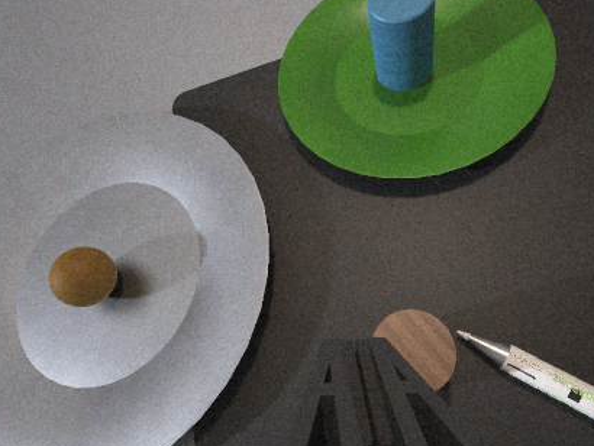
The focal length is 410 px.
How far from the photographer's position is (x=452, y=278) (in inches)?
9.32

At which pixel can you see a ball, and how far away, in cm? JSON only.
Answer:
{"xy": [83, 277], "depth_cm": 26.1}

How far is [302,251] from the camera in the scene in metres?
0.269

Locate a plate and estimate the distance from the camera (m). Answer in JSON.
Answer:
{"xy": [432, 116], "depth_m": 0.274}

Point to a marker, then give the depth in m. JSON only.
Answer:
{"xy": [562, 387], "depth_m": 0.192}

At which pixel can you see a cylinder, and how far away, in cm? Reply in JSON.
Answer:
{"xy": [422, 343], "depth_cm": 18.2}

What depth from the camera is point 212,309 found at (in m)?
0.260

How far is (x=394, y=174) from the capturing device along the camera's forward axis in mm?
251

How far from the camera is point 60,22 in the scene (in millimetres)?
436

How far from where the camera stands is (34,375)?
0.284 meters

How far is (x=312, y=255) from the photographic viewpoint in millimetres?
266

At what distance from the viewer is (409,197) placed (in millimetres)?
262

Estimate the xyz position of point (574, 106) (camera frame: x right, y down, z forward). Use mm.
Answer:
(176, -73, 254)

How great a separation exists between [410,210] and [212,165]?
141mm

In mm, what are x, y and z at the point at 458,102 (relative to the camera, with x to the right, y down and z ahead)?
(109, -81, 273)

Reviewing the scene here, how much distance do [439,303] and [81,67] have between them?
1.258 ft
